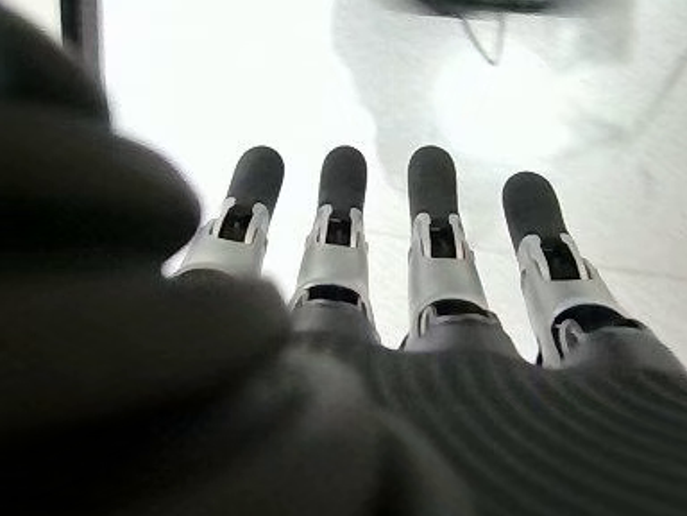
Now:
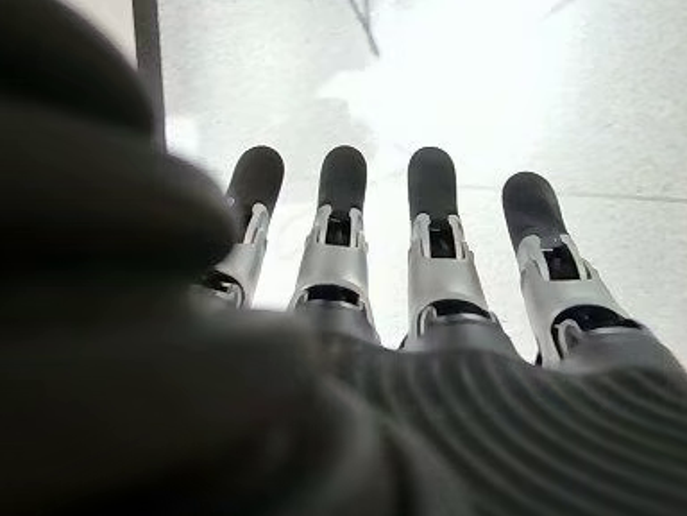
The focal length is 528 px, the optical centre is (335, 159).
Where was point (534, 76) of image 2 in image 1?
[376, 127]
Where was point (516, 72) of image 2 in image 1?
[360, 123]
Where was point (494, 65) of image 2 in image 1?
[342, 115]
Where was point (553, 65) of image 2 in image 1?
[392, 118]
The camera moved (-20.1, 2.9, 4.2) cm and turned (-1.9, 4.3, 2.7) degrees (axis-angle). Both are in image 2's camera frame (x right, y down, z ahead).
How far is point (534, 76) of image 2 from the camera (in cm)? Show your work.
Match in image 1: (376, 127)
Lens distortion: small
With the camera's turn undone = (376, 127) rotated by (1.9, -4.3, -2.7) degrees = (334, 109)
Disparity in x = 334 - 534 = -200 px
Pixels from centre = 334 - 335 = -1 px
Depth = (focal length * move right - pixels from centre * move ahead) / disparity = (528 * (-20.1) - (-1) * 4.2) / (-200) = (-10612.8 - (-4.2)) / (-200) = -10608.6 / (-200) = 53.0 cm
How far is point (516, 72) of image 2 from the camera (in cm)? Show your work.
Match in image 1: (360, 123)
Lens distortion: small
With the camera's turn undone = (360, 123) rotated by (1.9, -4.3, -2.7) degrees = (318, 105)
Disparity in x = 318 - 516 = -198 px
Pixels from centre = 318 - 335 = -17 px
Depth = (focal length * move right - pixels from centre * move ahead) / disparity = (528 * (-20.1) - (-17) * 4.2) / (-198) = (-10612.8 - (-71.4)) / (-198) = -10541.4 / (-198) = 53.2 cm
